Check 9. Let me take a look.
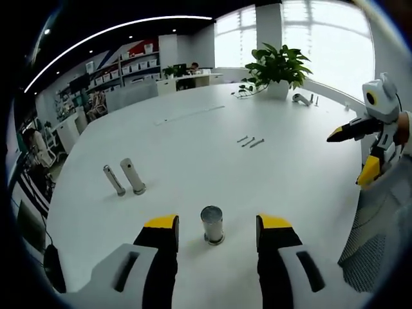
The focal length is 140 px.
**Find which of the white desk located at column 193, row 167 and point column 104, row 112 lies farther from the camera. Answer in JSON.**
{"estimate": "point column 104, row 112"}

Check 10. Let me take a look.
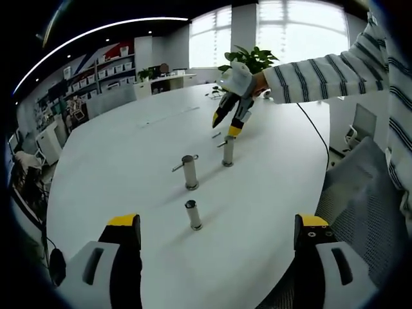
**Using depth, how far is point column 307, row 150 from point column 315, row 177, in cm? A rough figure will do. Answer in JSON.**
{"estimate_cm": 12}

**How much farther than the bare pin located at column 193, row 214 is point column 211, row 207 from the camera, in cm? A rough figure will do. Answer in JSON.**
{"estimate_cm": 6}

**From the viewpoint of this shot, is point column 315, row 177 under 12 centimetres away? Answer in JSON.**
{"estimate": false}

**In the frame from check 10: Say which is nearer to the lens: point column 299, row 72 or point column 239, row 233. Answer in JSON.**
{"estimate": "point column 239, row 233"}

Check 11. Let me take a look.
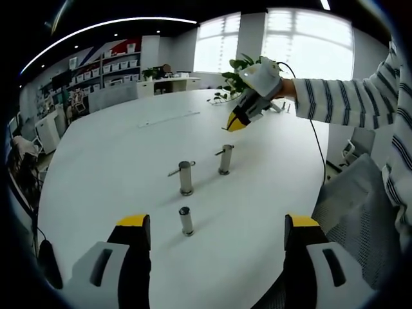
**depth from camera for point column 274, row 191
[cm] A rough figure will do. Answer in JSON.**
{"estimate_cm": 27}

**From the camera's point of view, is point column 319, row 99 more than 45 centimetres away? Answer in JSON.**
{"estimate": false}

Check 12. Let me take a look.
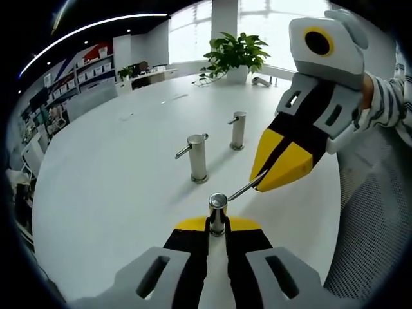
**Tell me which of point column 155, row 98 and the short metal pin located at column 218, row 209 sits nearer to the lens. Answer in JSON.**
{"estimate": "short metal pin located at column 218, row 209"}

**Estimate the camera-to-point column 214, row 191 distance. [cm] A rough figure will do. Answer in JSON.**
{"estimate_cm": 17}

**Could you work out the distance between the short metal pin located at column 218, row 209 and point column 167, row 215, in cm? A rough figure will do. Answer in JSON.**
{"estimate_cm": 9}

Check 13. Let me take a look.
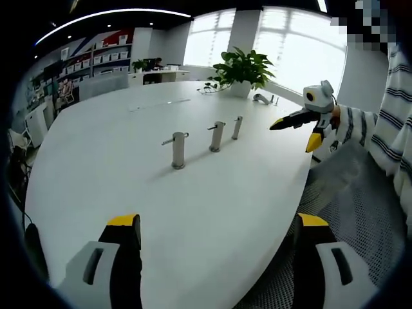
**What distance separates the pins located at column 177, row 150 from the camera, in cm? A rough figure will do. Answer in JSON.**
{"estimate_cm": 22}

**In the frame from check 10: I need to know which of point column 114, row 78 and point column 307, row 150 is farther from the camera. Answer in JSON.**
{"estimate": "point column 114, row 78"}

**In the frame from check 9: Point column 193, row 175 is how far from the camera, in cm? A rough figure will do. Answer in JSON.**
{"estimate_cm": 24}

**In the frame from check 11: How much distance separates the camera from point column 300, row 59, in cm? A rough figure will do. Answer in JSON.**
{"estimate_cm": 155}

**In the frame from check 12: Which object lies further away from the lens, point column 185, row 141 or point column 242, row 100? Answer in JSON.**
{"estimate": "point column 242, row 100"}

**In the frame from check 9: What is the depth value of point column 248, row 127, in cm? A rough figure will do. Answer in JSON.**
{"estimate_cm": 39}

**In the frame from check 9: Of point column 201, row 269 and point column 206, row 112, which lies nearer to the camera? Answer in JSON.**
{"estimate": "point column 201, row 269"}

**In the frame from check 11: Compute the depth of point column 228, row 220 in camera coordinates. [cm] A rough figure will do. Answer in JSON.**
{"estimate_cm": 21}

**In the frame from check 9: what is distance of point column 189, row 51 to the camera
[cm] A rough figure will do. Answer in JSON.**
{"estimate_cm": 403}

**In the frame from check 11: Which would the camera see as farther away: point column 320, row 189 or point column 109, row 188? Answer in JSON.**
{"estimate": "point column 320, row 189"}

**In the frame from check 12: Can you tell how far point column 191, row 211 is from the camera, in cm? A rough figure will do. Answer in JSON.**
{"estimate_cm": 15}

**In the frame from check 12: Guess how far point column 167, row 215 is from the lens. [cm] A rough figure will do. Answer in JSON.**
{"estimate_cm": 14}

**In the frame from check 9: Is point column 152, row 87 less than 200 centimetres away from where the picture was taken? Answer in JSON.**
{"estimate": true}

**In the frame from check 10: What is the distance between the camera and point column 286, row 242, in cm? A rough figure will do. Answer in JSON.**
{"estimate_cm": 16}

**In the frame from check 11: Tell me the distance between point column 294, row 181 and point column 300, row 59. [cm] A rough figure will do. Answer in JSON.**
{"estimate_cm": 250}

